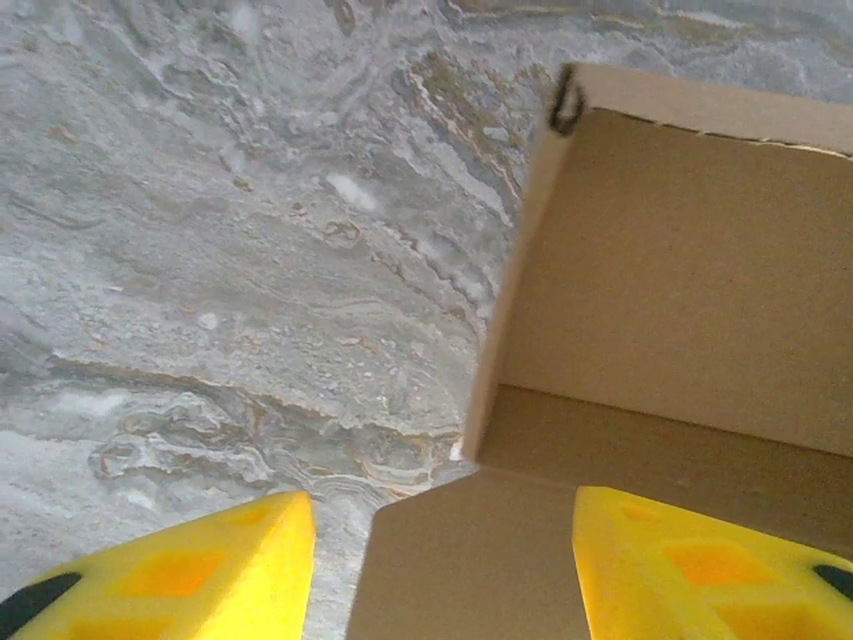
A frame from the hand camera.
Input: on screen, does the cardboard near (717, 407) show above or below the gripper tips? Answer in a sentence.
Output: The cardboard near (717, 407) appears above the gripper tips in the camera image.
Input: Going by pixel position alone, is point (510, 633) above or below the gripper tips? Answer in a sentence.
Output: Point (510, 633) appears below the gripper tips in the picture.
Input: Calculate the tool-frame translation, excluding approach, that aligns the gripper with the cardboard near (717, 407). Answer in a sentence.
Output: It's 12.7 centimetres to the right and 6.6 centimetres down.
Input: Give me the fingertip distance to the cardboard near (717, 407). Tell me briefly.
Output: My estimate: 19.4 centimetres.
